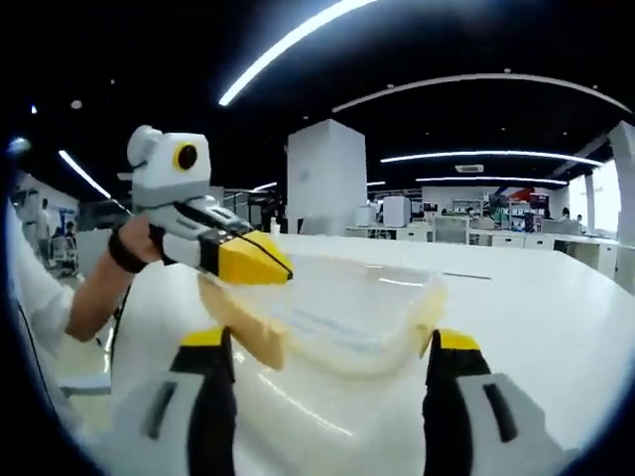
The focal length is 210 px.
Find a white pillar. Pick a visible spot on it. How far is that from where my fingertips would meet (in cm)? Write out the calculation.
Where the fingertips would meet: pixel (345, 326), depth ≈ 12.8 cm
White pillar: pixel (322, 178), depth ≈ 316.1 cm
Forward = object depth − fingertip depth = 316.1 − 12.8 = 303.3 cm
Right of the fingertips ≈ -9.9 cm
Down from the fingertips ≈ -103.0 cm
Distance = √(forward² + right² + down²) = √(303.3² + (-9.9)² + (-103.0)²) = 320.5 cm
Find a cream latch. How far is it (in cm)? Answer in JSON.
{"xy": [247, 326], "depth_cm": 9.4}
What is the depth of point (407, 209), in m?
2.611
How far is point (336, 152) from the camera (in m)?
3.131
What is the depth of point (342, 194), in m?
3.201
